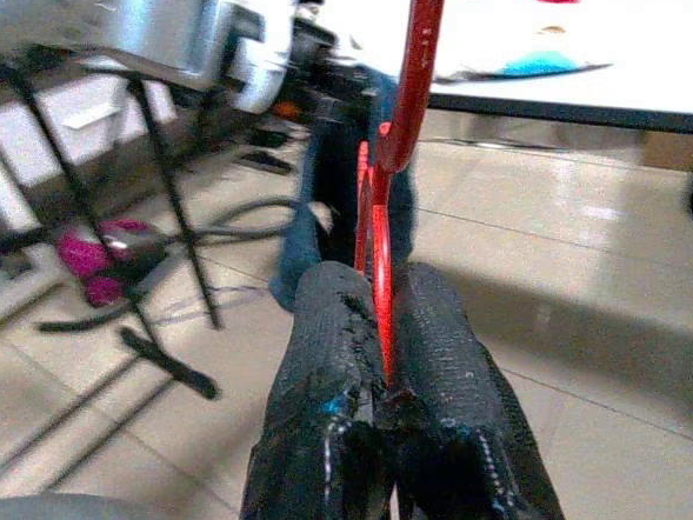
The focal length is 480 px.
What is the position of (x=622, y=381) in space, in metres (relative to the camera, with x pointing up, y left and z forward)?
(-0.250, -0.569, 0.980)

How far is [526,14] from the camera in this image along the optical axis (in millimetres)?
579

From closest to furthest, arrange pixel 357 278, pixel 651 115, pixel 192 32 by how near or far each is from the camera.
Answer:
pixel 357 278 < pixel 192 32 < pixel 651 115

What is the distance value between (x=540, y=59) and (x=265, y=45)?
1.237 ft

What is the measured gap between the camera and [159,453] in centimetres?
96.1

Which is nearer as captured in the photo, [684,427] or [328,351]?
[328,351]

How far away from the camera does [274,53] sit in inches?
9.92

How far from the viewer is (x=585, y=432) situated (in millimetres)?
912

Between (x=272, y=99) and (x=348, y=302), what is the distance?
22.0cm

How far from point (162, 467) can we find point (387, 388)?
102.6 cm

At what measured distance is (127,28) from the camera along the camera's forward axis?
0.220 metres

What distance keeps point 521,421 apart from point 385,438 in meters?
0.019

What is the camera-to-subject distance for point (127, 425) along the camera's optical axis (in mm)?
1023

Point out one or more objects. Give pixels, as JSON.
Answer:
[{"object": "red wire", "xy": [381, 245]}]

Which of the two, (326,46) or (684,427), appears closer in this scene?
(326,46)

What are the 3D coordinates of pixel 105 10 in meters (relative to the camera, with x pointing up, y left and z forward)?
(0.116, 0.112, 0.215)

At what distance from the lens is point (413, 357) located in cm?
6.7

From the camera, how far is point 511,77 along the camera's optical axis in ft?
1.710
